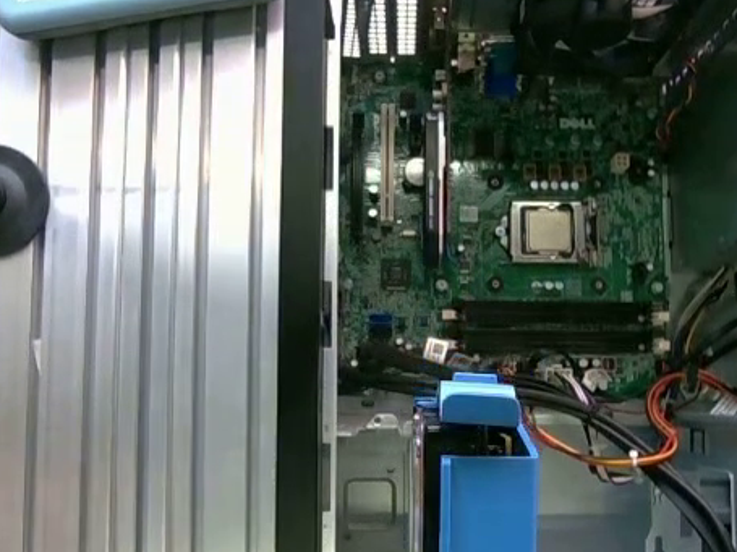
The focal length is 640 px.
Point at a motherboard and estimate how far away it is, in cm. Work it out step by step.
Location: (502, 193)
Edge pixels: (500, 358), (509, 42)
Apparent span = √((509 - 500)² + (358 - 42)²) = 316 px
Physical span ≈ 21.7 cm
Depth = focal length · physical span / apparent span = 640 · 21.7 / 316 = 43.9 cm
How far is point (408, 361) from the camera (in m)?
0.384
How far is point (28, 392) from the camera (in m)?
0.455
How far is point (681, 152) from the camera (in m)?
0.460
